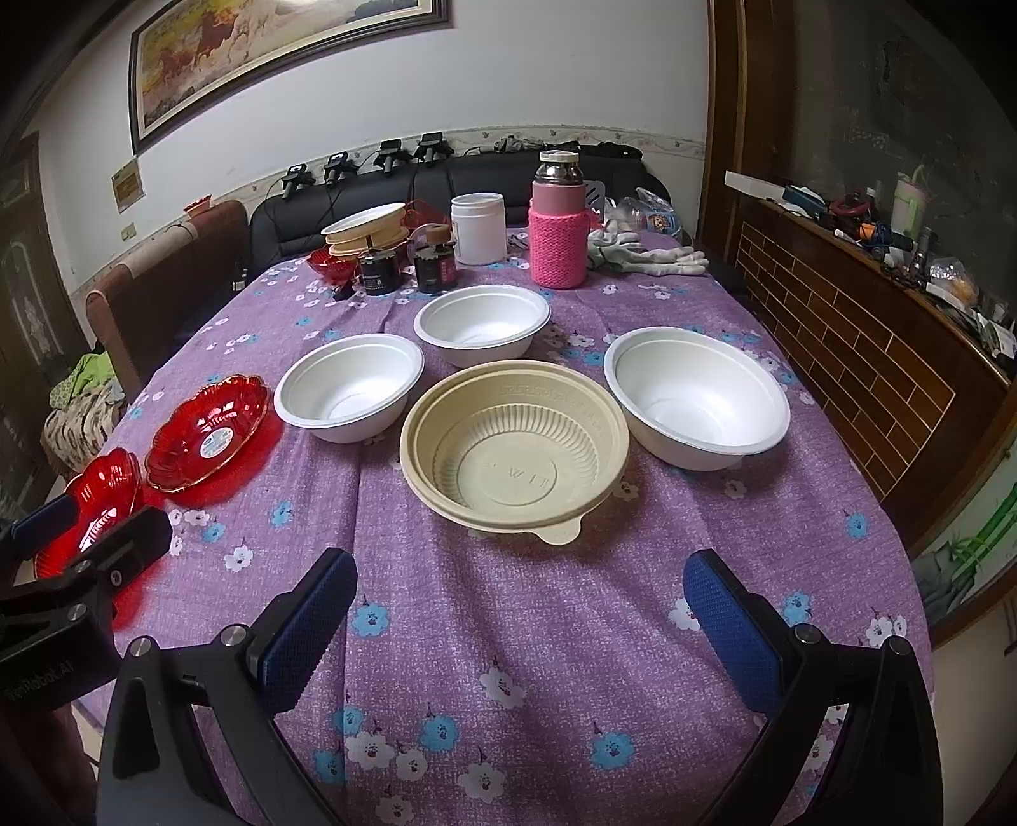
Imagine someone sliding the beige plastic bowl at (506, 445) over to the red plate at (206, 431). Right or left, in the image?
left
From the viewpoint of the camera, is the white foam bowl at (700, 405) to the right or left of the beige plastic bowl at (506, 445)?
right
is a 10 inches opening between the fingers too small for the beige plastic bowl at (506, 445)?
No.
